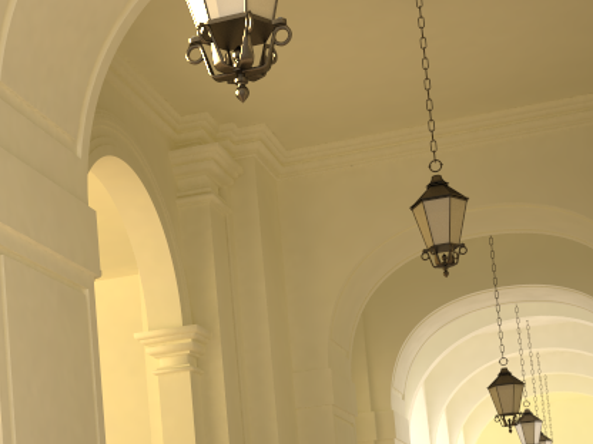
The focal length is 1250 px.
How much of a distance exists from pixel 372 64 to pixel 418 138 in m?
2.06

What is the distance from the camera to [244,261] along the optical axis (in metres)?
14.1

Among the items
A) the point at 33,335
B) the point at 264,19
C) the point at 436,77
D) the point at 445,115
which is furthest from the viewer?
the point at 445,115

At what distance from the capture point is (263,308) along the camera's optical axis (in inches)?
548

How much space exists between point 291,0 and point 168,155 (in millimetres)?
2714

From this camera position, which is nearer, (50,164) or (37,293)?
(37,293)

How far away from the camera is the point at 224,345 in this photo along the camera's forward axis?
13.2 meters

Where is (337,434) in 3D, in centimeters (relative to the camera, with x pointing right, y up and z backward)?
(49, -246, -1452)

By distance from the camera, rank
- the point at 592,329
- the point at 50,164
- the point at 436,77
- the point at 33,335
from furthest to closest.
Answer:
the point at 592,329 > the point at 436,77 > the point at 50,164 > the point at 33,335

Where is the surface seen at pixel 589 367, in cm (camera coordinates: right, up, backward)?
(711, -356, -3092)

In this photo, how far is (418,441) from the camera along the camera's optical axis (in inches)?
1084

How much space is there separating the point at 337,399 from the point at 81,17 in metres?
7.91

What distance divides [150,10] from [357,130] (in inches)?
158

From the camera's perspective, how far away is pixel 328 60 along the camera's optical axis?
504 inches

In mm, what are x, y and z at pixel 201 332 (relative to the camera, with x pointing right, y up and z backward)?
(-966, -1114, -12821)

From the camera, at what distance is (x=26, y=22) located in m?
7.10

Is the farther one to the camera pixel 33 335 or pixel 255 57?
pixel 255 57

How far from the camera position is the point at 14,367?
21.2 feet

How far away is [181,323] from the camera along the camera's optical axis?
12797mm

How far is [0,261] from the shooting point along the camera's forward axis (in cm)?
658

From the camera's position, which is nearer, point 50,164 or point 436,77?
point 50,164

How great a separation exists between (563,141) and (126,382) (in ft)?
27.8

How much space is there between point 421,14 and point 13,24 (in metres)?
5.31
